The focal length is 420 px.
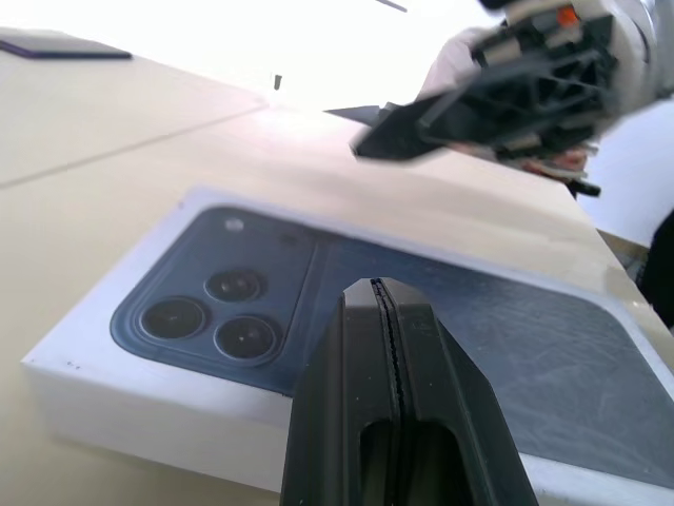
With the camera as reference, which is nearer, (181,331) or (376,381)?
(376,381)

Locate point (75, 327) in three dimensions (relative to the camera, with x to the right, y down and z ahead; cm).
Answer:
(-6.6, 1.8, 10.4)

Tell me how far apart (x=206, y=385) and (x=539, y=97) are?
162 millimetres

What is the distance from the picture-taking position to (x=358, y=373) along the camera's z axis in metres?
0.063

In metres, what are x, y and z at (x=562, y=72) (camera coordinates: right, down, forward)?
(0.091, -0.074, 0.167)

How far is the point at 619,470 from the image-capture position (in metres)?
0.100

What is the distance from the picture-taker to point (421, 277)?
16.2cm

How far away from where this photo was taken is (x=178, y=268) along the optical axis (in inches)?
4.86

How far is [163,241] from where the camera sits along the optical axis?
13.5 cm

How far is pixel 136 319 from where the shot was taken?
0.106 metres

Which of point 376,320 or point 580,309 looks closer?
point 376,320

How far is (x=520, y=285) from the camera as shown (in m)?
0.165

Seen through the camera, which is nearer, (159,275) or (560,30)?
(159,275)

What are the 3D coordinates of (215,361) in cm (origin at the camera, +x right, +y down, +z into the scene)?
(-3.0, 2.6, 10.1)

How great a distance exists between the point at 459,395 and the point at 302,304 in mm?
71

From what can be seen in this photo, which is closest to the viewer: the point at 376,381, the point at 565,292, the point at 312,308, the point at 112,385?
the point at 376,381

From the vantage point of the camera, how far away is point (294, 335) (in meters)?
0.114

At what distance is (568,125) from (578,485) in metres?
0.147

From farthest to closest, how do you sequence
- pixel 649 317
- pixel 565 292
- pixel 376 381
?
pixel 649 317 > pixel 565 292 > pixel 376 381

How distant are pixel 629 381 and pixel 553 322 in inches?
1.12

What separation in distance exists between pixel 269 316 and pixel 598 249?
0.403 meters

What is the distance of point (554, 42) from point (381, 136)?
0.268ft

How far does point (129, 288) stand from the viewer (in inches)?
4.53
